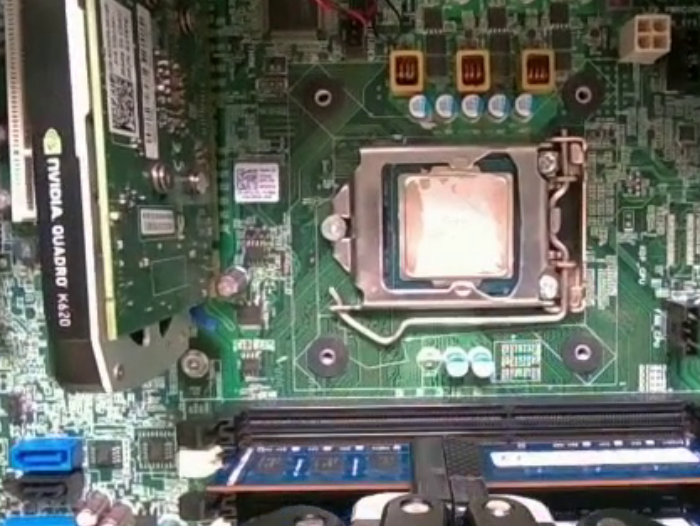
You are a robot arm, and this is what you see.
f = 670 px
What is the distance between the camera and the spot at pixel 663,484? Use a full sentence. The image puts the spot at pixel 663,484 at a depth of 16.7 centimeters.
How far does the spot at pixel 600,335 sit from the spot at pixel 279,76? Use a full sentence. Between the spot at pixel 279,76 and the spot at pixel 600,335, the distance is 12.0 centimeters.
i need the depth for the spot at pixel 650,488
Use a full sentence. From the lens, the spot at pixel 650,488 is about 16.6 centimeters away.
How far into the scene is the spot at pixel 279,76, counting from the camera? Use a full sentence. The estimated depth of the spot at pixel 279,76 from the camera is 19.3 centimeters.
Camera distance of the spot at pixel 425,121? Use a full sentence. The estimated depth of the spot at pixel 425,121 from the camera is 18.9 centimeters.
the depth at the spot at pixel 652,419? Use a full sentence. The z-distance from the camera to the spot at pixel 652,419 is 18.6 centimeters.
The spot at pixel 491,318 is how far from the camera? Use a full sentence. The spot at pixel 491,318 lies at roughly 18.8 centimeters from the camera.
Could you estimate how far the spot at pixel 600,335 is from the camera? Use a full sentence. From the lens, the spot at pixel 600,335 is about 19.2 centimeters away.
